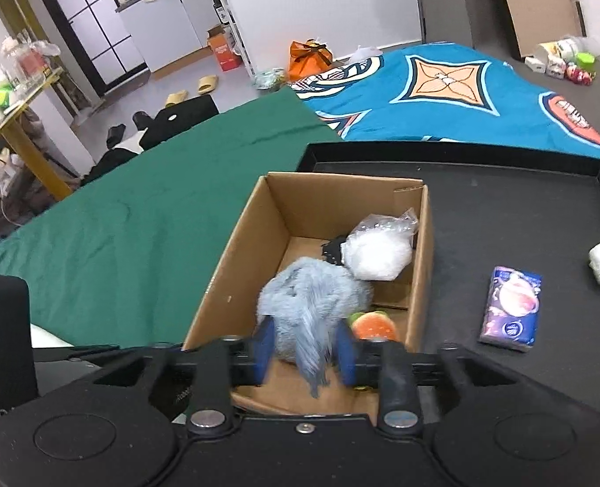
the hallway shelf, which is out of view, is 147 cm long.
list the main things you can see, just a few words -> cardboard box, fluffy grey item, tissue pack, green cloth, blue patterned cloth, gripper
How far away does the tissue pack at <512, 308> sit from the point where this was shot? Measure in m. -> 0.240 m
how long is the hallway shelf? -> the hallway shelf is 147 cm long.
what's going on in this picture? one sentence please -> a robot gripper is positioned over an open cardboard box holding a fluffy grey-blue item and a few other things, with green and blue cloths behind it.
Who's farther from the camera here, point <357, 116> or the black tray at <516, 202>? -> point <357, 116>
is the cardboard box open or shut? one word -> open
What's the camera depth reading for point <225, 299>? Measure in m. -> 0.258 m
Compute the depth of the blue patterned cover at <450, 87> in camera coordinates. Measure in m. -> 0.481 m
